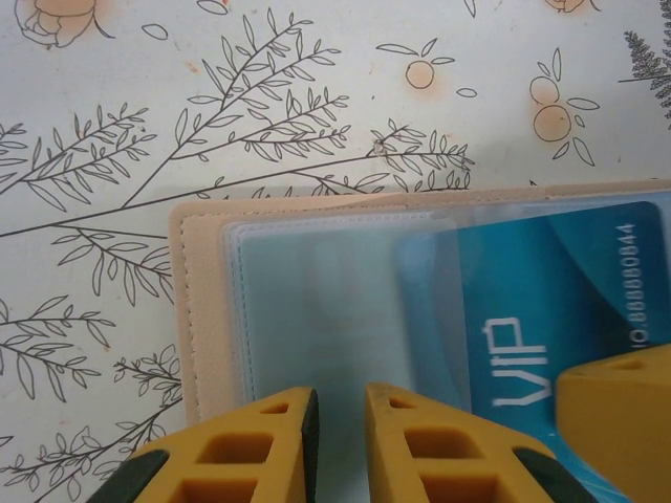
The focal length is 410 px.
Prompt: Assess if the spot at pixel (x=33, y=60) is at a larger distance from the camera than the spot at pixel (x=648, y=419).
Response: yes

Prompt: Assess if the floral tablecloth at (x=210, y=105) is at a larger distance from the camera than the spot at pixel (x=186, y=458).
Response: yes

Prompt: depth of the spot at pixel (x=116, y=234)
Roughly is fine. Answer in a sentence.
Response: Along the camera's viewing axis, the spot at pixel (x=116, y=234) is 10 cm out.

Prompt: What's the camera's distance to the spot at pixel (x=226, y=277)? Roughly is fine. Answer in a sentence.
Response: The estimated depth of the spot at pixel (x=226, y=277) from the camera is 10 cm.

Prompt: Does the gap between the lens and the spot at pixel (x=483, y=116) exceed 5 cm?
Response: yes

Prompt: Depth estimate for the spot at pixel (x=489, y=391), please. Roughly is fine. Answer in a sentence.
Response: The camera is separated from the spot at pixel (x=489, y=391) by 10 cm.

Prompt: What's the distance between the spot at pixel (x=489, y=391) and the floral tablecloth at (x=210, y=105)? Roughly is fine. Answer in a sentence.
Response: The real-world distance between the spot at pixel (x=489, y=391) and the floral tablecloth at (x=210, y=105) is approximately 10 cm.

